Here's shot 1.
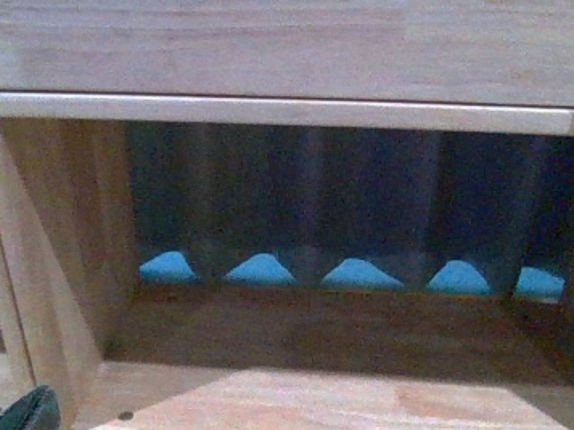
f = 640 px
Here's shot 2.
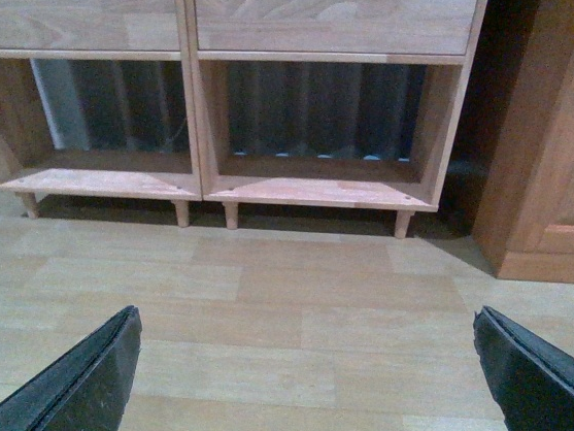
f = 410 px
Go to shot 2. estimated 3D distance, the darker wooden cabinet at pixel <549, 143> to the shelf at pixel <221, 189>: 29.6 in
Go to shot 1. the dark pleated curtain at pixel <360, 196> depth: 33.2 in
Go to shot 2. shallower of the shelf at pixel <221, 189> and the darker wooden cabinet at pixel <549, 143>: the darker wooden cabinet
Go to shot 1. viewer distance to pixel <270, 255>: 35.4 in
